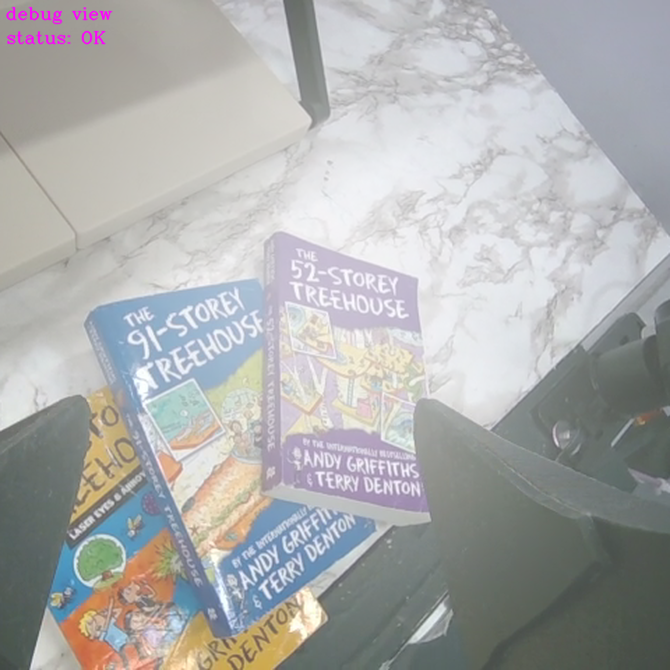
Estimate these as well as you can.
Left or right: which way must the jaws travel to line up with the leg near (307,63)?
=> Right.
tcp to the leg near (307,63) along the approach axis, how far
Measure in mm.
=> 405 millimeters.
